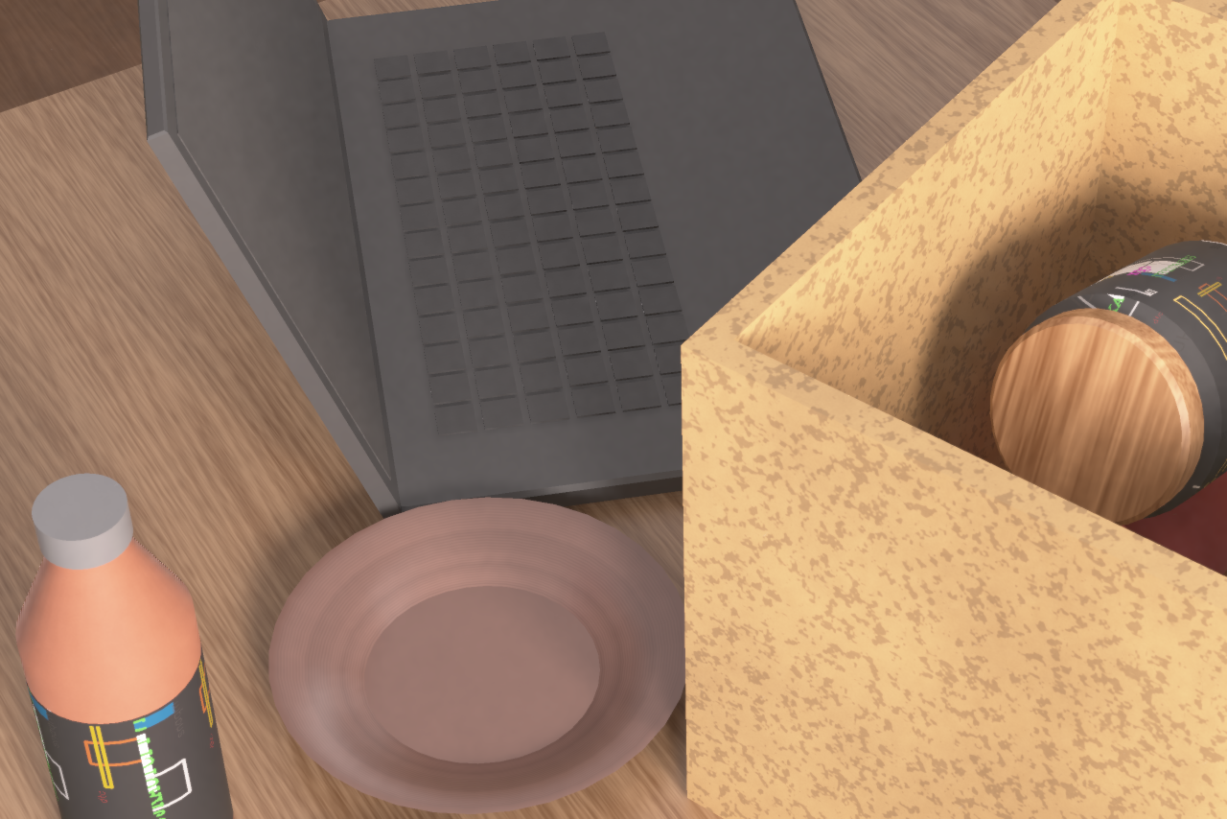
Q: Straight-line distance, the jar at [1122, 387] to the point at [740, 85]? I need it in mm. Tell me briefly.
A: Roughly 427 millimeters.
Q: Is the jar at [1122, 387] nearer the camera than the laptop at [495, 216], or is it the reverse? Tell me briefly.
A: The jar is the nearer one.
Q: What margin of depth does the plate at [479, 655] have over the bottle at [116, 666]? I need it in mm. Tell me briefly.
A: 165 millimeters.
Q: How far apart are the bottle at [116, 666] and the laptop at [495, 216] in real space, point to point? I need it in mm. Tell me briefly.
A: Straight line: 396 millimeters.
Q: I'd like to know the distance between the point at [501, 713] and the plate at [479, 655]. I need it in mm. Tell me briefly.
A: Approximately 30 millimeters.
